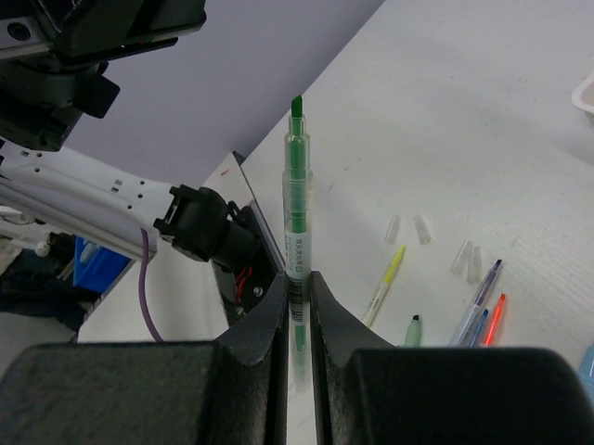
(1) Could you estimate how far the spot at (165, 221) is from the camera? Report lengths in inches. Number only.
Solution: 17.7
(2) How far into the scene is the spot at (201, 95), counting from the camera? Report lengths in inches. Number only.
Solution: 26.9
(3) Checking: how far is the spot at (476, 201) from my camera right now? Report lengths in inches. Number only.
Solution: 14.0
